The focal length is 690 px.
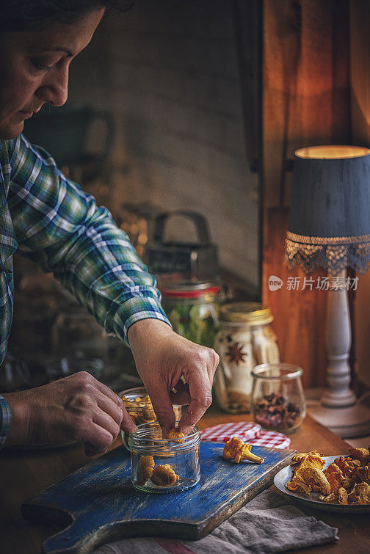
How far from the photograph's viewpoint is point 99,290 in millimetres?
1264

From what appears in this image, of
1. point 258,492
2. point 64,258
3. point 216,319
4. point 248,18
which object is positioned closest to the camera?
point 258,492

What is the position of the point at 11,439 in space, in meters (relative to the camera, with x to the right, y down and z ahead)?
(-0.24, 0.22, 0.94)

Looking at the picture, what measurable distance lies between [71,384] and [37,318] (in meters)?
1.06

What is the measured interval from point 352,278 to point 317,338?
0.56ft

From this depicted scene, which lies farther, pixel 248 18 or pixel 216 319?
pixel 248 18

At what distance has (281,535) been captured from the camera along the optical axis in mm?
938

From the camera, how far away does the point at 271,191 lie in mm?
1564

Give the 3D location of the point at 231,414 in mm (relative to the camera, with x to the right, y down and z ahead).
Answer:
(100, 295, 1462)

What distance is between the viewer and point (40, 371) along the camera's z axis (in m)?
1.74

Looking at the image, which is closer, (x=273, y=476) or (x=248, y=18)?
(x=273, y=476)

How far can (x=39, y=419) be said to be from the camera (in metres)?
0.96

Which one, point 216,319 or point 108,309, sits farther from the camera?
point 216,319

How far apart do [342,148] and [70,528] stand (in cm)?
99

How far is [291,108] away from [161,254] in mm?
508

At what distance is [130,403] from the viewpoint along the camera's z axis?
1.27m

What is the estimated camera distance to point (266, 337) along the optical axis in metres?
1.51

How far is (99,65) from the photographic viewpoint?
2.30 meters

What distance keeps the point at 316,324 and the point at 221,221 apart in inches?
20.9

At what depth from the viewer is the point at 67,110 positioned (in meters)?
2.26

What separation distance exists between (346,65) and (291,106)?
0.50ft

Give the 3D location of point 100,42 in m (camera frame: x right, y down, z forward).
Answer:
(-0.25, -0.69, 2.01)

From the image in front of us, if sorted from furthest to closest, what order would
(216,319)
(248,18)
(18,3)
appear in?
(248,18), (216,319), (18,3)
